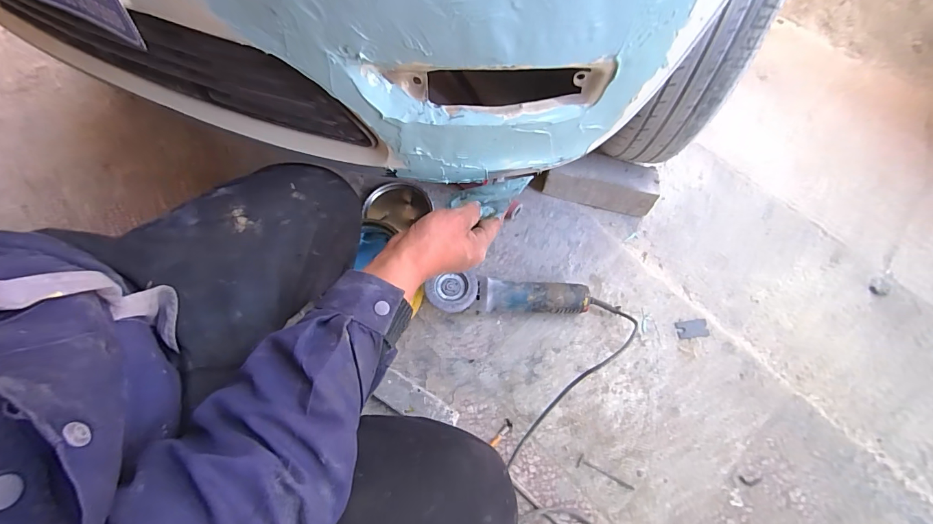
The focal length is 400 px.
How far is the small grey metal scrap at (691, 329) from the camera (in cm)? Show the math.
Endpoints: (676, 332), (708, 328)
True size ~ 5.8 cm
Size in the image = sqrt((708 - 676)**2 + (332 - 328)**2) = 32 px
Depth = focal length * true size / size in the image = 400 * 5.8 / 32 = 72.5 cm
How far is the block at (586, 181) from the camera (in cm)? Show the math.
Endpoints: (536, 176), (653, 205)
True size ~ 24.6 cm
Size in the image = sqrt((653 - 536)**2 + (205 - 176)**2) = 121 px
Depth = focal length * true size / size in the image = 400 * 24.6 / 121 = 81.3 cm
